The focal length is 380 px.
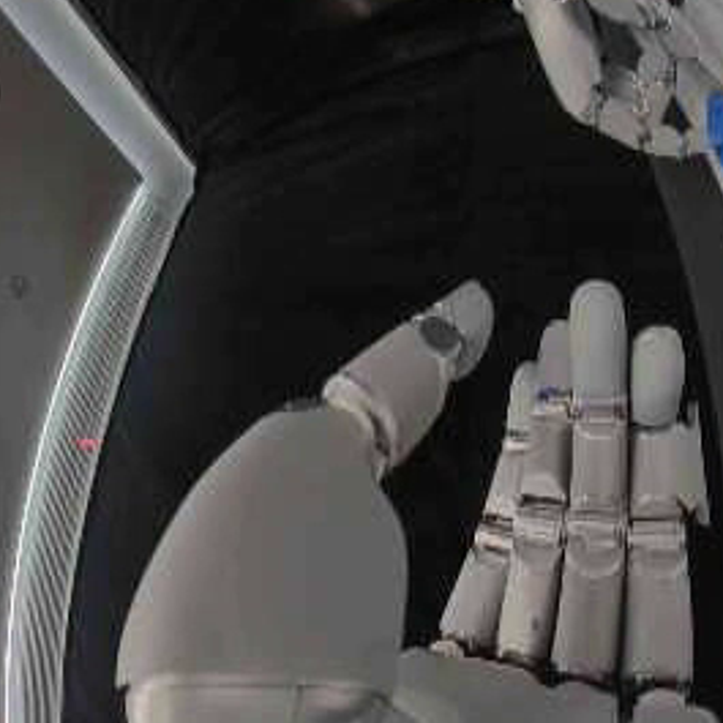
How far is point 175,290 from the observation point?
1.398 metres

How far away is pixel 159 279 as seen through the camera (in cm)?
153.9

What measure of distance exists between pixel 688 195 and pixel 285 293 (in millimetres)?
923

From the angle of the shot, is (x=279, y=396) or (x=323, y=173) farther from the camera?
(x=323, y=173)

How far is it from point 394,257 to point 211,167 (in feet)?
4.494

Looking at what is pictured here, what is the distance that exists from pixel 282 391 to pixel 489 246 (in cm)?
54.0

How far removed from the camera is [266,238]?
3.956 ft

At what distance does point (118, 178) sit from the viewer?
4.546 ft

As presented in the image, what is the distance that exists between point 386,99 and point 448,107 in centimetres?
28.4

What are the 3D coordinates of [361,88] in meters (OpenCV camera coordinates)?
(-0.026, -0.870, 1.372)

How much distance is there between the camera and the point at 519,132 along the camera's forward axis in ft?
2.900

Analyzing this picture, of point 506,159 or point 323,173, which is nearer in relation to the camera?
point 506,159

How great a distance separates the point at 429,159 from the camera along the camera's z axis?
3.241 ft

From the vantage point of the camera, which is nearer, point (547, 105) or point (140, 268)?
point (547, 105)

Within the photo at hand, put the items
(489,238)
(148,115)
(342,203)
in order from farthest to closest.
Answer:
(148,115)
(342,203)
(489,238)

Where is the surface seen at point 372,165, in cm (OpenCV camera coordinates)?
(2.2, -48.0, 109.9)

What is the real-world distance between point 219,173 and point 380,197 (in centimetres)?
105.8

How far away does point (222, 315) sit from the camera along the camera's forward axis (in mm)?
1144

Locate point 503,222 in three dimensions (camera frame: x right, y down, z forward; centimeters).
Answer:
(30.6, -25.7, 77.9)

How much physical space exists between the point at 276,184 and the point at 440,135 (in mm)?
616

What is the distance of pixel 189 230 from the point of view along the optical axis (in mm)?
1576

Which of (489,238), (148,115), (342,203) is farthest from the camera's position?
(148,115)

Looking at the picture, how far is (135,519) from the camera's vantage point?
987 mm
